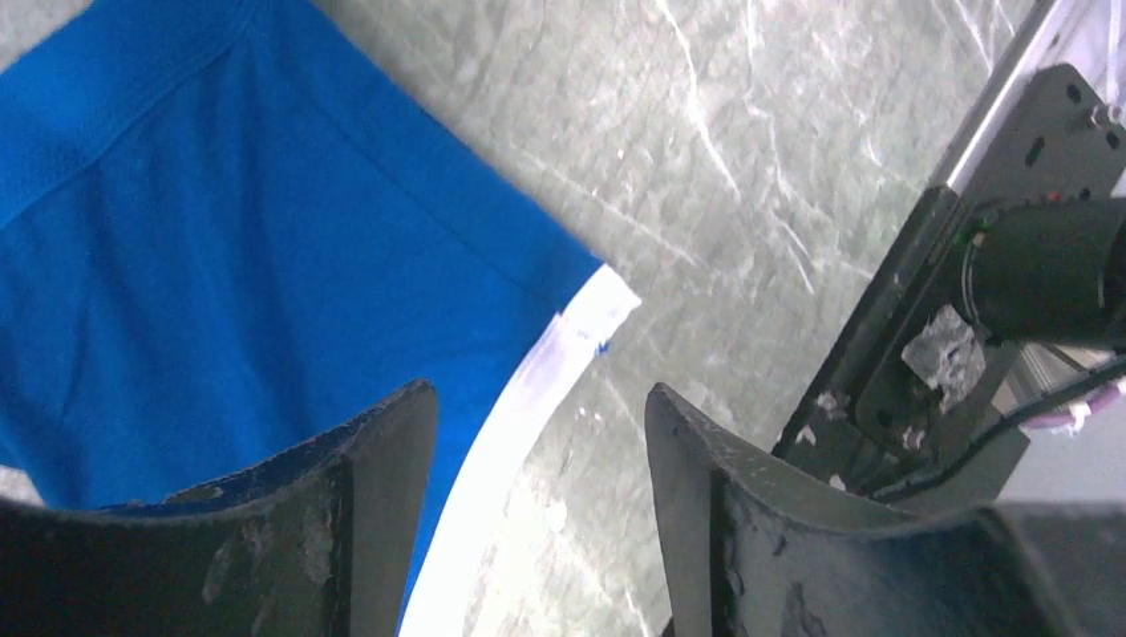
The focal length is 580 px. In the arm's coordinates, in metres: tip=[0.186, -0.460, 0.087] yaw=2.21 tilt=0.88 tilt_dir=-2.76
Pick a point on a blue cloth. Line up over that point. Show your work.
Blue cloth: pixel (275, 255)
Going straight down, the gripper lands at: (495, 363)
Error right in the image ≈ -0.073 m
Error up in the image ≈ 0.036 m
Image right, in the arm's axes = (cos(yaw), sin(yaw)) = (cos(2.21), sin(2.21)) = (-0.597, 0.803)
Image up, in the arm's axes = (-sin(yaw), cos(yaw)) = (-0.803, -0.597)
Move = error right · image right + error up · image up = -0.073 · (-0.597, 0.803) + 0.036 · (-0.803, -0.597) = (0.015, -0.080) m
New position = tip + move = (0.186, -0.460) + (0.015, -0.080) = (0.201, -0.540) m
Length of the move = √(0.015² + (-0.080)²) = 0.081 m
Lined up to begin with (within 0.02 m)? 0.081 ≥ 0.02, so no
